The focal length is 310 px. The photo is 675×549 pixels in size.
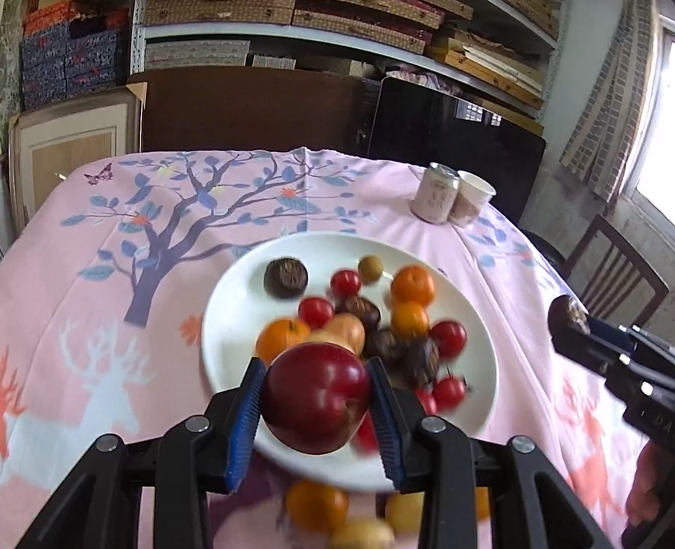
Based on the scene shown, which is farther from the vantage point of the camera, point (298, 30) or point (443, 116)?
point (443, 116)

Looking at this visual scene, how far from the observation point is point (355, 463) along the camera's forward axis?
0.593 ft

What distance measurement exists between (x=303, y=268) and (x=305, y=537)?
22.7 centimetres

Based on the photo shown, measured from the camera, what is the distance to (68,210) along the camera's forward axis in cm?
31.7

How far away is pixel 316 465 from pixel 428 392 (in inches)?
4.11

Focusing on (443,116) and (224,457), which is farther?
(443,116)

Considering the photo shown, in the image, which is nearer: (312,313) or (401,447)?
(401,447)

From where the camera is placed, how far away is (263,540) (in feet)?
0.44

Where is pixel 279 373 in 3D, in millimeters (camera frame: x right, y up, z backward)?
(-19, -33, -97)

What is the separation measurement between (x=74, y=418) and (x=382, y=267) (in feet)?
1.08

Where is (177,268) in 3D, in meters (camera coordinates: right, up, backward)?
(-0.167, 0.008, -0.293)

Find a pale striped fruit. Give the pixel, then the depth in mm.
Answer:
[361,544], 126 mm

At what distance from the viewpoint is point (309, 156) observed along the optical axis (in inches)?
23.71

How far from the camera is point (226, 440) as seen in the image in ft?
0.22

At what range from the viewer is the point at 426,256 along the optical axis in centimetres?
41.6

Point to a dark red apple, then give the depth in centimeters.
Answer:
(315, 396), 9.0 centimeters

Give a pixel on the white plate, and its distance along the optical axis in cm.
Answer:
[238,311], 25.2 cm

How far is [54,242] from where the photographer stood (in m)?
0.26

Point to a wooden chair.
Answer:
[619,271]

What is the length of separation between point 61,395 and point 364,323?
26.2cm

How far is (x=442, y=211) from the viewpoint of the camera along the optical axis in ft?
1.59
